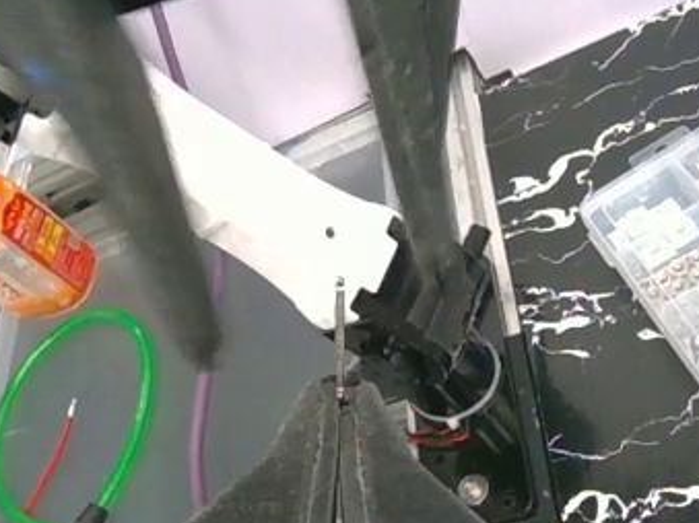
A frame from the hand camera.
Distance of pixel [697, 1] from the lens? Give it in meters. Return JSON.
Answer:
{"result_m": 0.682}
How far is pixel [205, 470] from where the picture was taken? Give it in meters. Return JSON.
Answer:
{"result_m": 0.669}
how far away is pixel [374, 305] from pixel [267, 128]
Give it in meters. Return JSON.
Answer:
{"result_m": 0.402}
From the camera, how far is pixel [417, 447]? Give it in meters. Return JSON.
Answer:
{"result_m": 0.583}
For the log: distance between pixel [396, 451] and pixel [205, 470]? Give it in meters. Return JSON.
Answer:
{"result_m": 0.587}
Depth reading at pixel [267, 128]? Give it in meters. Return JSON.
Answer:
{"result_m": 0.836}
Along the viewing direction, how far away is pixel [374, 305]? Give it in meters. Return JSON.
Answer:
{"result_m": 0.472}
